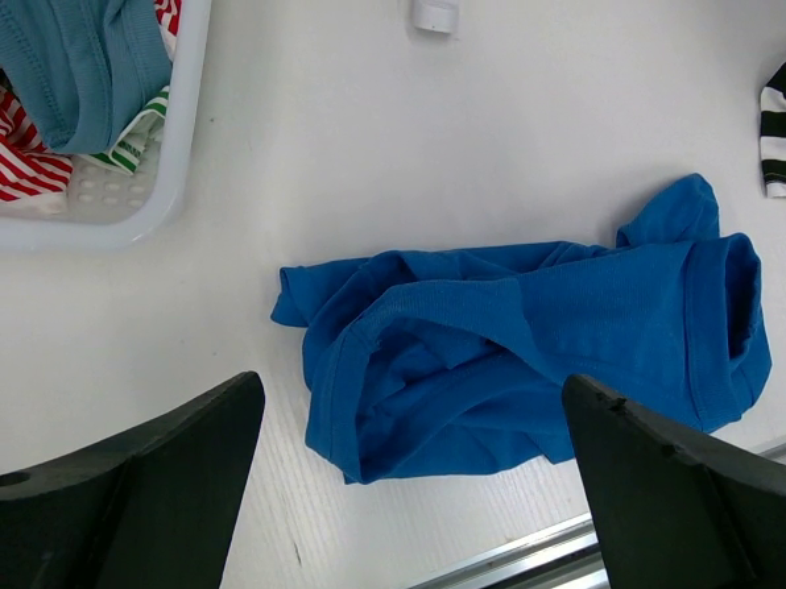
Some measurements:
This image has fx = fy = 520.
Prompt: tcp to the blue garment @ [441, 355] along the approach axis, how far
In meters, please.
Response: 0.105 meters

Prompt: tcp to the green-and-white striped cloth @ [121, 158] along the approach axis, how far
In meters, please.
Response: 0.200 meters

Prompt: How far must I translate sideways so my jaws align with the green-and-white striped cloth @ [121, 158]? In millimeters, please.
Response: Left by 188 millimeters

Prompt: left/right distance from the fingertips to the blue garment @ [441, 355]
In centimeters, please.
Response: Right by 1.2 centimeters

